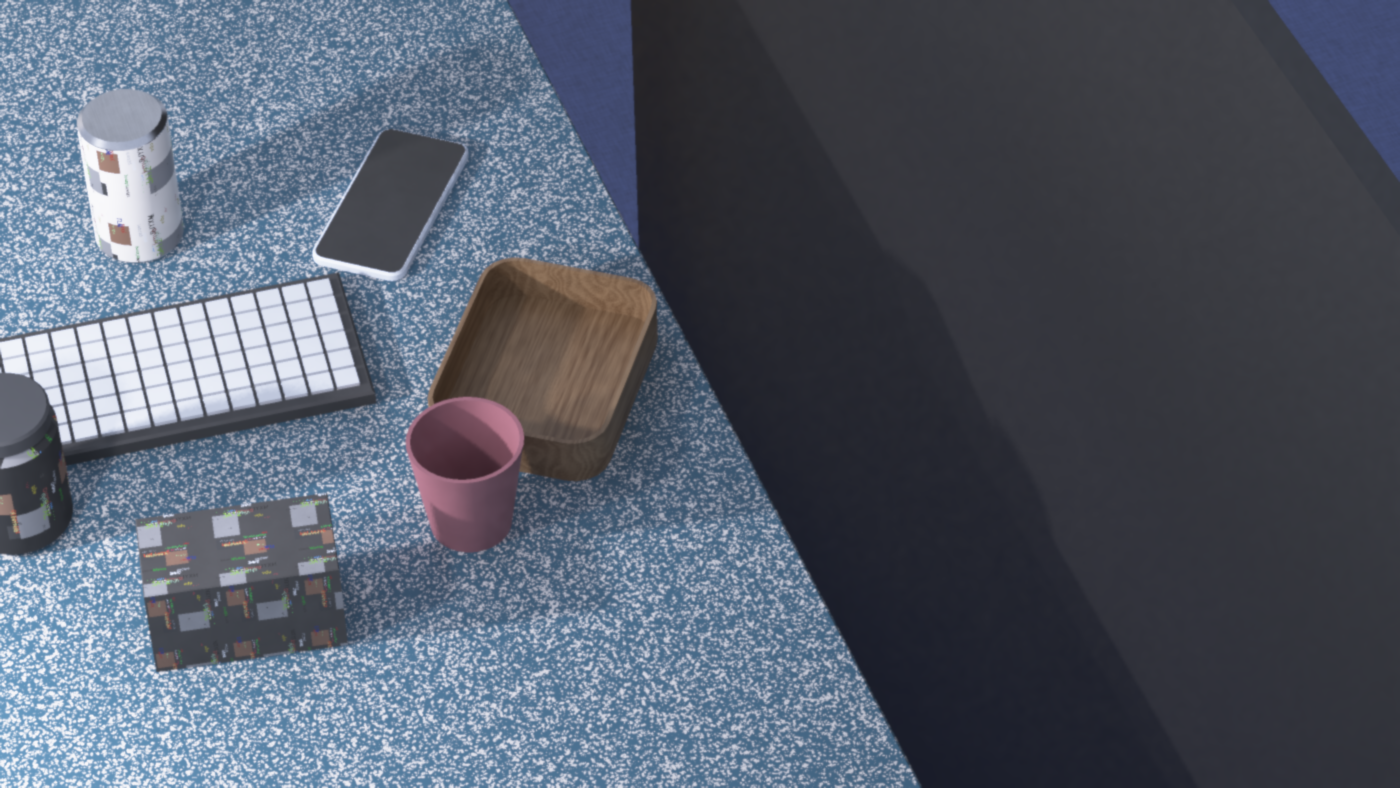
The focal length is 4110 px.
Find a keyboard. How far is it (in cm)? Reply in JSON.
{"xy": [197, 367], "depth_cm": 296.6}
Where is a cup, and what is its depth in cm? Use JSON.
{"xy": [467, 470], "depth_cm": 288.4}
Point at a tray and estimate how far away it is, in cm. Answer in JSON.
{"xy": [554, 359], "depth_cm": 298.6}
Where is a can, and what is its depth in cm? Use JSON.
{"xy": [130, 175], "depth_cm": 299.8}
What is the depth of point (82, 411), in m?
2.937
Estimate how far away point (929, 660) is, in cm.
336.4
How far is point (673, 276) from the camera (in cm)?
384.9
